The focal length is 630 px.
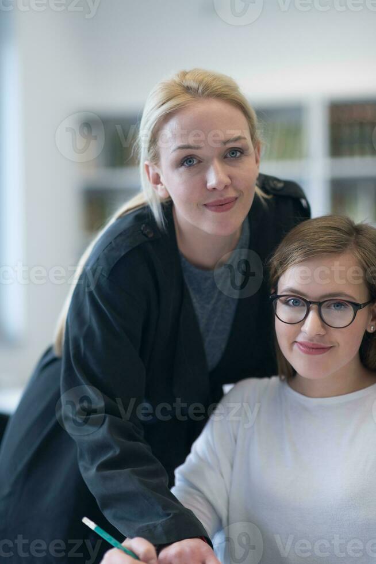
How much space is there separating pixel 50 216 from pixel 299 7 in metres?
1.84

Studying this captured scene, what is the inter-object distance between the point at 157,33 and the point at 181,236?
2.90m

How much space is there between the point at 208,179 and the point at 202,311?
1.18 feet

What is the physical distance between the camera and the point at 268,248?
1.44 m

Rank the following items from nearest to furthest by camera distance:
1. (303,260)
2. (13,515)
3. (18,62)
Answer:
1. (303,260)
2. (13,515)
3. (18,62)

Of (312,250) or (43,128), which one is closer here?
(312,250)

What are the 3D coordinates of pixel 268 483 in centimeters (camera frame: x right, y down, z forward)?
(15, 38, 120)

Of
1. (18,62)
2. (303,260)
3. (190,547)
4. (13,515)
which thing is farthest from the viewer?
(18,62)

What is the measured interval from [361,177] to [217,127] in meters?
2.60

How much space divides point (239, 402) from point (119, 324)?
1.03 feet

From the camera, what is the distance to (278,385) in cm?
135

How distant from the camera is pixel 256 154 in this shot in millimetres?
1370

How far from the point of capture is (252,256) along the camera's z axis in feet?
4.70

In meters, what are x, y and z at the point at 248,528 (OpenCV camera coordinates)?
(0.12, 0.47, 1.21)

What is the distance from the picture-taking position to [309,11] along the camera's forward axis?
11.9ft

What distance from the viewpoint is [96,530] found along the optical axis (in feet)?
3.18

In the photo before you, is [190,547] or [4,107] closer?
[190,547]

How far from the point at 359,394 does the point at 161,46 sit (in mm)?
3209

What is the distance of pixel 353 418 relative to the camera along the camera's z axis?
3.99ft

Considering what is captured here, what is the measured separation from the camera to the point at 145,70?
3.99 m

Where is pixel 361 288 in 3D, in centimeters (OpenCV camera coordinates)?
(32, 1, 118)

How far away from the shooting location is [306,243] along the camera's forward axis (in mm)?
1209
